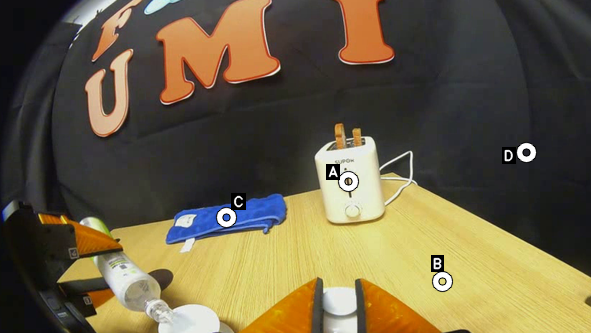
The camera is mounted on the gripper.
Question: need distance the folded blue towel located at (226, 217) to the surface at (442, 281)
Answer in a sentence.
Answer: It's about 19.9in.

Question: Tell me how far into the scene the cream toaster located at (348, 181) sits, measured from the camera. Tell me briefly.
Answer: Roughly 16.7in from the viewpoint.

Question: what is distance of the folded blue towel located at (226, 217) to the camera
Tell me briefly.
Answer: About 22.2in.

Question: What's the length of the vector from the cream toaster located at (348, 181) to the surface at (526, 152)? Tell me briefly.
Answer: Estimated: 20.4in.

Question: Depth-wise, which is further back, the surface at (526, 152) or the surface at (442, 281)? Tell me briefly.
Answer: Looks like the surface at (526, 152).

